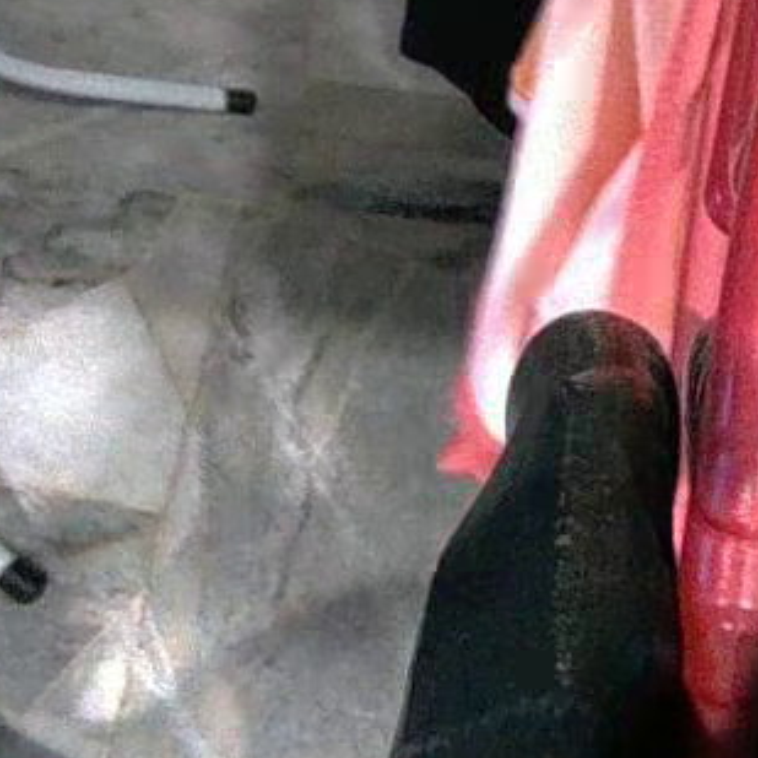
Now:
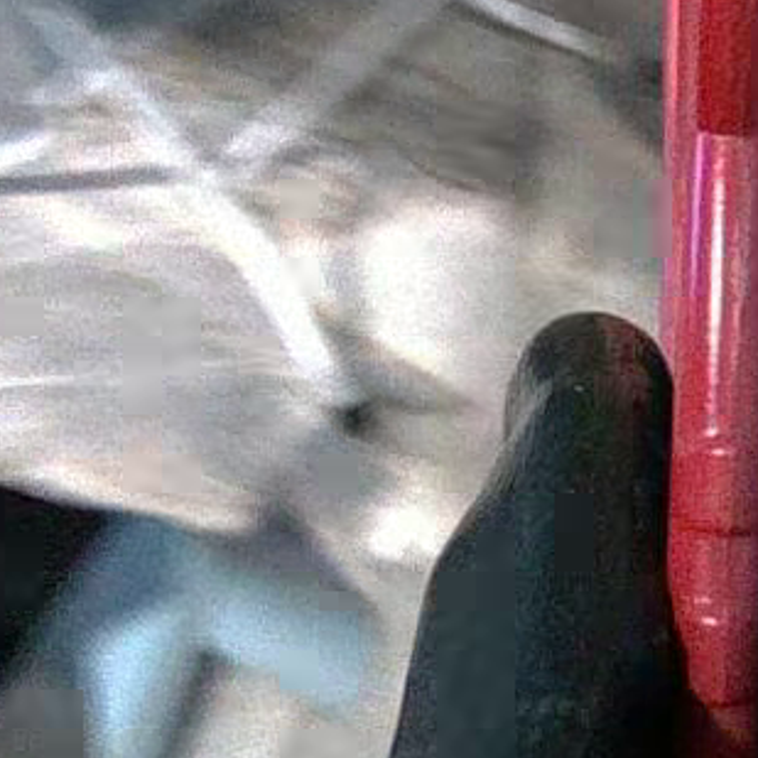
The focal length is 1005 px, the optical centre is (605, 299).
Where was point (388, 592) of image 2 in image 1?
[121, 756]
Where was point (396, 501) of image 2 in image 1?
[101, 654]
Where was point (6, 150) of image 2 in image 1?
out of view
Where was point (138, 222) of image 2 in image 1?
out of view
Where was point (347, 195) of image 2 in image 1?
out of view
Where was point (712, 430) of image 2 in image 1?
moved
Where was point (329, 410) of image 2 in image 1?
out of view
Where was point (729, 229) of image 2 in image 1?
moved
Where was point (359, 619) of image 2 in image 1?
out of view
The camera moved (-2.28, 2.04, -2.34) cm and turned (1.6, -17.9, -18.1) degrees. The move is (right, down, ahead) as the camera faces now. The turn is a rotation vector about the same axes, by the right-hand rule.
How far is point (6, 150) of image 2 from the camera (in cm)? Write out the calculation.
In image 1: out of view, so can't triangulate
Estimated depth ≈ 101.2 cm
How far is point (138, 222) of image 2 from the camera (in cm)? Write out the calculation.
In image 1: out of view, so can't triangulate
Estimated depth ≈ 100.3 cm
